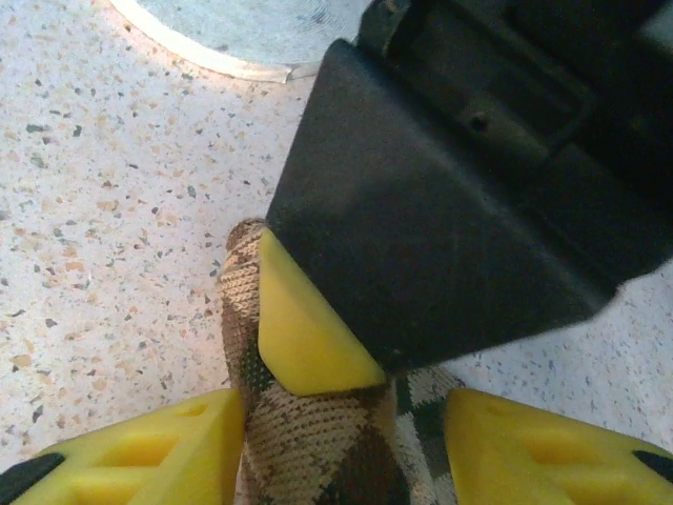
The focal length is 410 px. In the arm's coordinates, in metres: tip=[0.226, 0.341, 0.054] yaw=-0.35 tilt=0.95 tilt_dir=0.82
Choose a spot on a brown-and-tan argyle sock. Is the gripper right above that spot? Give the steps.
Brown-and-tan argyle sock: at (365, 446)
Going straight down, the gripper lands at: (344, 409)
Offset right in the picture ≈ 0.001 m
Offset up in the picture ≈ -0.007 m
Picture right, in the arm's axes = (cos(yaw), sin(yaw)) = (cos(-0.35), sin(-0.35)) = (0.939, -0.343)
Picture up, in the arm's axes = (-sin(yaw), cos(yaw)) = (0.343, 0.939)
Move = offset right × picture right + offset up × picture up = 0.001 × (0.939, -0.343) + (-0.007) × (0.343, 0.939) = (-0.001, -0.007) m
New position = tip + move = (0.226, 0.341) + (-0.001, -0.007) = (0.225, 0.334) m
Distance to move = √((-0.001)² + (-0.007)²) = 0.007 m
Lined up (within 0.02 m)? 0.007 < 0.02, so yes
